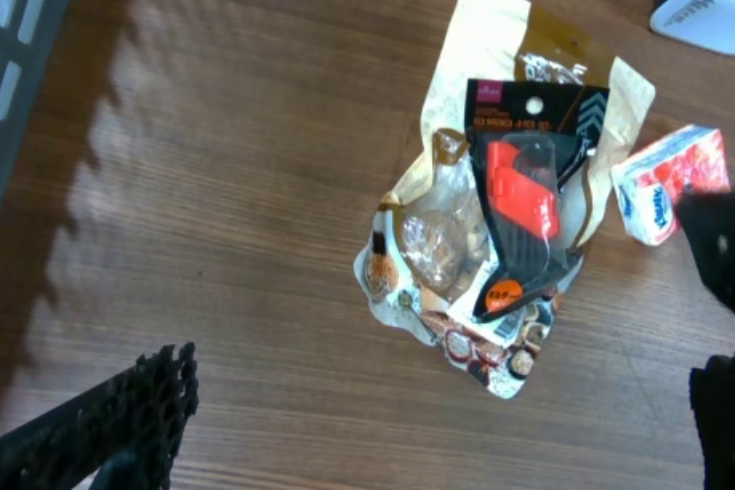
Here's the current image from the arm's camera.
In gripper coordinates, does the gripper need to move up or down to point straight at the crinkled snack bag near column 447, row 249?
down
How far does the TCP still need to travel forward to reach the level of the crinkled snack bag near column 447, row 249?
179 millimeters
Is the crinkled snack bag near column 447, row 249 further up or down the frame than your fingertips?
up
